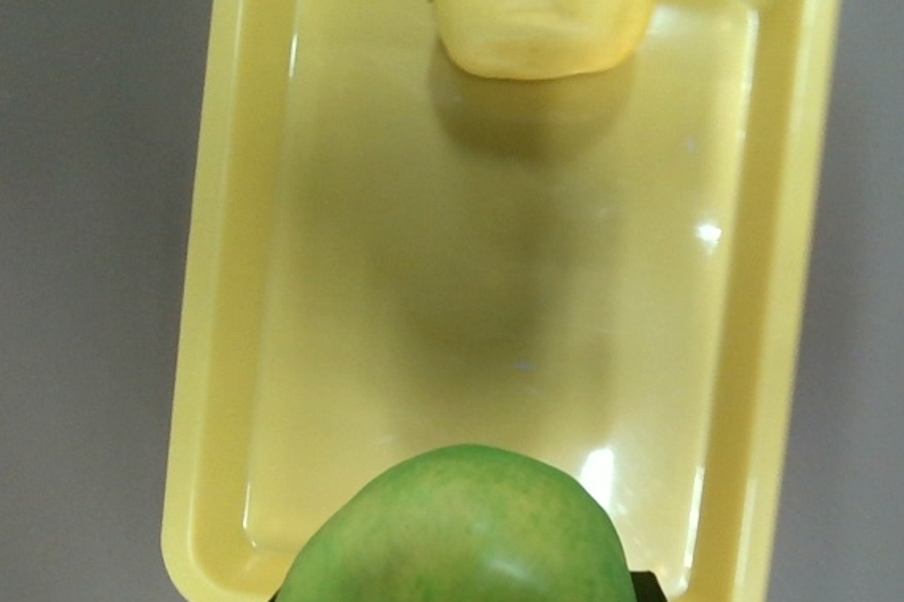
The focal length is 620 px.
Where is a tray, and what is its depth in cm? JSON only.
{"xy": [552, 270], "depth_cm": 28.6}
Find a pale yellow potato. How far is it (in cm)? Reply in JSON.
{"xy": [499, 30], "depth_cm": 24.7}
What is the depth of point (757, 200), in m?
0.271
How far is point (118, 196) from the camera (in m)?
0.298
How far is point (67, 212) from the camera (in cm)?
29.9
